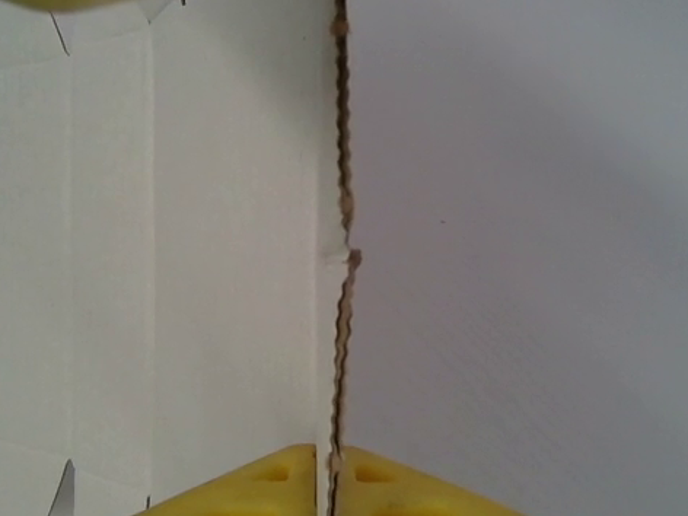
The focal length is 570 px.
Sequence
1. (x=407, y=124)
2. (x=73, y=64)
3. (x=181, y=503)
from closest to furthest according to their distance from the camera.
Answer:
(x=181, y=503)
(x=73, y=64)
(x=407, y=124)

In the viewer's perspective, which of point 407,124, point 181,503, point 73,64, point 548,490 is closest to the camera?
point 181,503

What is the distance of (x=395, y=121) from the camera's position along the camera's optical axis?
0.320m

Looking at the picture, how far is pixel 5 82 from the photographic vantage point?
0.148 metres

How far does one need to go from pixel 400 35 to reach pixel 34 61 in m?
0.249

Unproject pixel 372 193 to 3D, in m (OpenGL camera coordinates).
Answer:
(0.015, 0.034, -0.299)

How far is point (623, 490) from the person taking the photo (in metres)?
0.240

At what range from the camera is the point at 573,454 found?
0.805 ft

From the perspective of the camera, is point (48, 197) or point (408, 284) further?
point (408, 284)

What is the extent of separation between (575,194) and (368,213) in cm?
10.9

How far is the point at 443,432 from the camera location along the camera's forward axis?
247 millimetres

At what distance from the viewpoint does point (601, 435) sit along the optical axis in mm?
249

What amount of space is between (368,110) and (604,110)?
13.4cm

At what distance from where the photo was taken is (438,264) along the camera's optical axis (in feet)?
0.926

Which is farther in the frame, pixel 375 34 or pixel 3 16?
pixel 375 34

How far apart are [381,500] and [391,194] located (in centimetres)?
23.6

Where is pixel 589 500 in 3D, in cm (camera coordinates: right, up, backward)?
(10.0, -9.9, -23.8)

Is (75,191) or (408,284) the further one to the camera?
(408,284)

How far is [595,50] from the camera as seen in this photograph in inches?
13.71

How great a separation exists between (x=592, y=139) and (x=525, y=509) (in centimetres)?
19.8

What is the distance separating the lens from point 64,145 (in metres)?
0.143

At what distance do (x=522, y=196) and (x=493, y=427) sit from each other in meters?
0.121

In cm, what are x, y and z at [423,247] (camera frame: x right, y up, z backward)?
(3.9, 0.5, -28.6)
